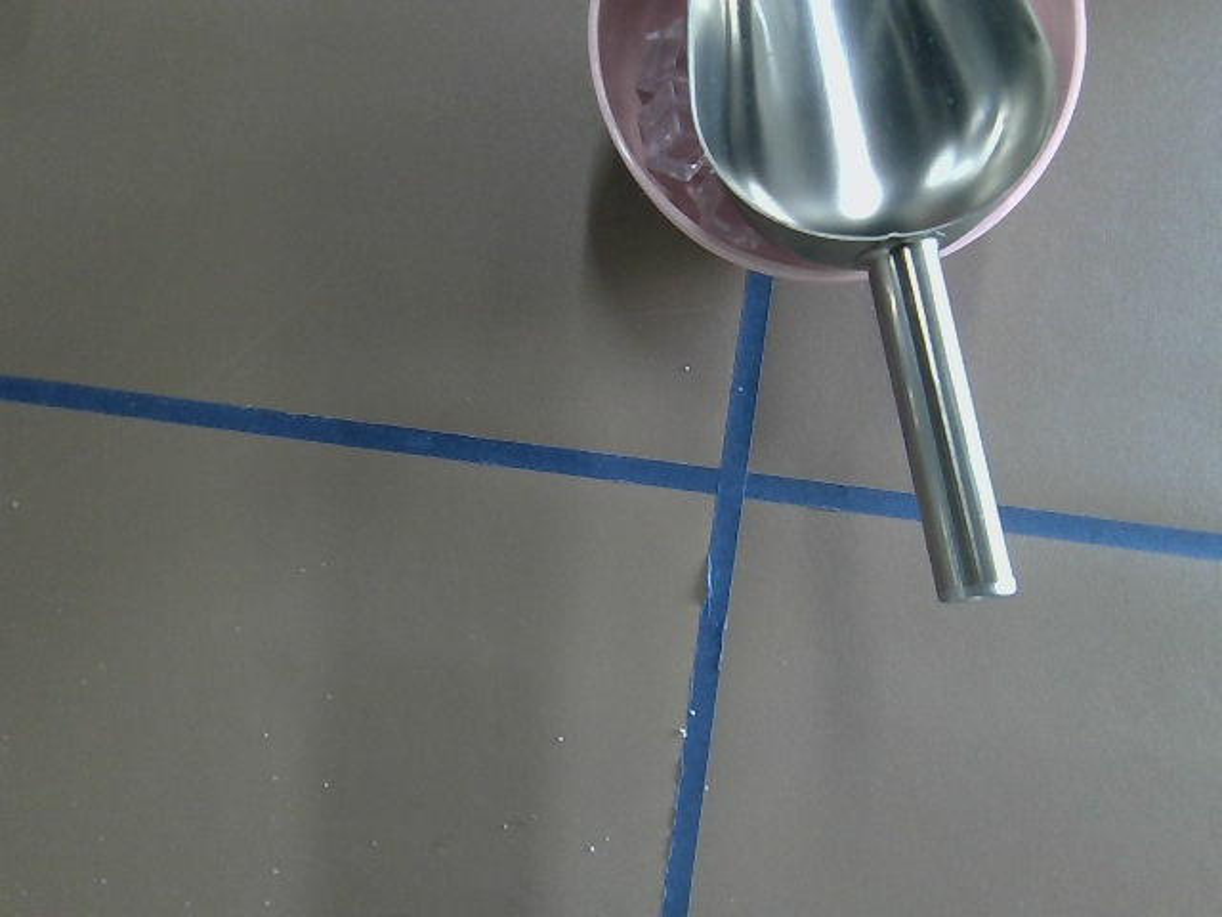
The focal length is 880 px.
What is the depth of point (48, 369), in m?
0.34
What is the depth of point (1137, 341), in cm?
33.3
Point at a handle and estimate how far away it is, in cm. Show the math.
Position in the image: (961, 520)
Edge pixels: (897, 244), (978, 596)
Span in the image = sqrt((978 - 897)**2 + (596 - 244)**2) = 361 px
Actual span ~ 9.4 cm
Distance from the camera = focal length * actual span / span in the image = 880 * 9.4 / 361 = 22.9 cm
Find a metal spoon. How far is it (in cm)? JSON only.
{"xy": [867, 125], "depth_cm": 25.5}
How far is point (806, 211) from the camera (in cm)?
24.7
